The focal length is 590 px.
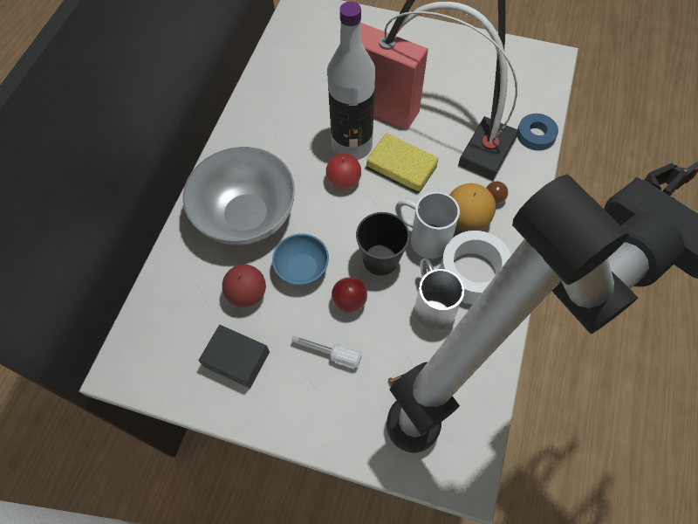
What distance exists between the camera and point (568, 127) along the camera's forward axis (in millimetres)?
1948

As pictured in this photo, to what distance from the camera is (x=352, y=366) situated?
885 mm

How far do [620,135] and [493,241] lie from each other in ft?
4.090

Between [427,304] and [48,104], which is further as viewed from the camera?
[427,304]

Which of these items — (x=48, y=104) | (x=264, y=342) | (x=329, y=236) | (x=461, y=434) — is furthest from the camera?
(x=329, y=236)

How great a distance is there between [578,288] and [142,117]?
2.365 ft

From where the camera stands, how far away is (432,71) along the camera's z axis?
1.171 metres

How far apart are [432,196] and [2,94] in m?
0.594

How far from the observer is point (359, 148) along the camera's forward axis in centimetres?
104.9

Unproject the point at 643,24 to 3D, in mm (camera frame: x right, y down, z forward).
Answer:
(1080, -872, 2157)

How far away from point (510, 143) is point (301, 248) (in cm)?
42.1

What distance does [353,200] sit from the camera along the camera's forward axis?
40.83 inches

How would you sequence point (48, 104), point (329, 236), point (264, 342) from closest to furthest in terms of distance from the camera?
point (48, 104), point (264, 342), point (329, 236)

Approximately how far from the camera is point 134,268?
104.0 cm

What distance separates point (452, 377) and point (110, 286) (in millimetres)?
623

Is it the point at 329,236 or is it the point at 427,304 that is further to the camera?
the point at 329,236

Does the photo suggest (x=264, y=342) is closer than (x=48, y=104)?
No

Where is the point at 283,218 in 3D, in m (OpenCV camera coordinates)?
(-0.105, -0.069, 0.946)

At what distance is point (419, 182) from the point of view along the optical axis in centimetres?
101.9

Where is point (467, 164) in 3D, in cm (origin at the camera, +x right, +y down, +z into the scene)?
(21.1, -17.4, 105.0)

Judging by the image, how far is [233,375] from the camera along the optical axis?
2.831 feet

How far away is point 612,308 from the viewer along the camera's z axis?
57.2 centimetres

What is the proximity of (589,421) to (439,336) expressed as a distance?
0.819 meters
